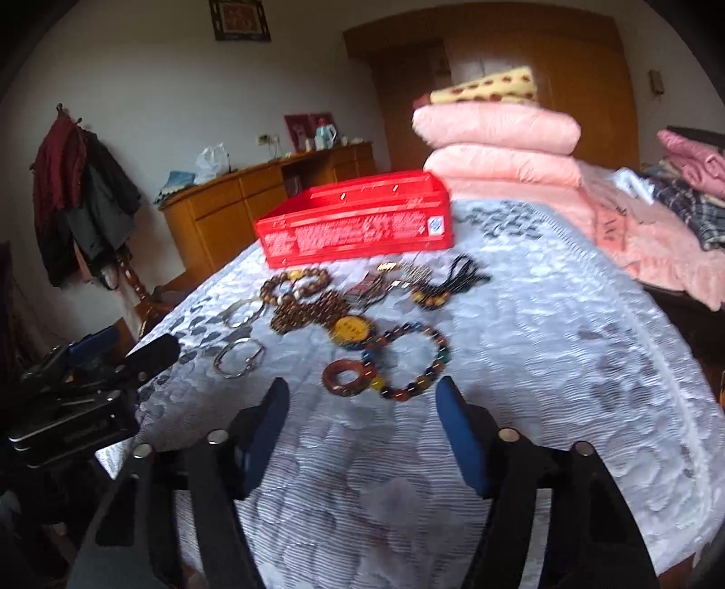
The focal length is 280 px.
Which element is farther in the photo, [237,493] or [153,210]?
[153,210]

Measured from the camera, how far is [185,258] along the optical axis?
1.649 metres

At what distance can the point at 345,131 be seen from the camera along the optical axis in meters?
2.973

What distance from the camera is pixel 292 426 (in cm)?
14.8

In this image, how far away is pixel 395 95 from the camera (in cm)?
320.8

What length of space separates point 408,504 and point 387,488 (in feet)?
0.042

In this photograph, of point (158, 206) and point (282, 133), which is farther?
point (282, 133)

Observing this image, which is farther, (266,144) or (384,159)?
(384,159)

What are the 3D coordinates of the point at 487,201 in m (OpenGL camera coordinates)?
(0.240, 0.206, -0.468)

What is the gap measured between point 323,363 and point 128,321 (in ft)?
5.588

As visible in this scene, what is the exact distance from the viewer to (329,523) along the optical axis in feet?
0.310

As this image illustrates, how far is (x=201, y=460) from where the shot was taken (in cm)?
6.1

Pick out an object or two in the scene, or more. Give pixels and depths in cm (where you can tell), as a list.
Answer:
- multicoloured bead bracelet (408, 363)
- brown bead necklace (308, 311)
- yellow pendant (351, 330): 20.7 cm
- reddish-brown ring (348, 378)

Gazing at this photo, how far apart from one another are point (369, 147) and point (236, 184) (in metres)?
1.776

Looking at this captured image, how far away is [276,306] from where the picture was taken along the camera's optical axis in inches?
10.66

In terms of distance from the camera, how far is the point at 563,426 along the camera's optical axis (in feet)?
0.354

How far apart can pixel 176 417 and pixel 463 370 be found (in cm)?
20.3

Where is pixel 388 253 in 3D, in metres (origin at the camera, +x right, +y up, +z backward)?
(0.031, 0.065, -0.326)
